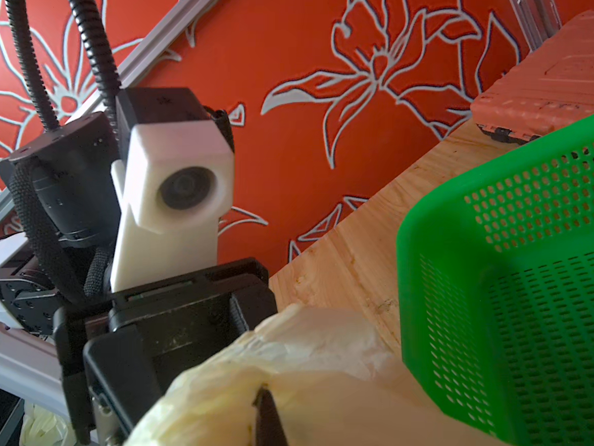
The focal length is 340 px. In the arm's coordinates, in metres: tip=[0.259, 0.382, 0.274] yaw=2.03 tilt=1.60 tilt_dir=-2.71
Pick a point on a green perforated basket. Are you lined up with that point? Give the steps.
Green perforated basket: at (578, 255)
Spot straight below the gripper: below the image
Gap right in the image ≈ 0.190 m
Gap up in the image ≈ 0.211 m
Image right, in the arm's axes = (cos(yaw), sin(yaw)) = (cos(2.03), sin(2.03)) = (-0.443, 0.896)
Image up, in the arm's axes = (-sin(yaw), cos(yaw)) = (-0.896, -0.443)
Move = gap right * image right + gap up * image up = 0.190 * (-0.443, 0.896) + 0.211 * (-0.896, -0.443) = (-0.273, 0.077) m
Goal = tip + move = (0.259, 0.382) + (-0.273, 0.077) = (-0.014, 0.459) m
Distance to move = sqrt((-0.273)^2 + 0.077^2) = 0.284 m
Lined up (within 0.02 m)? 0.284 >= 0.02, so no
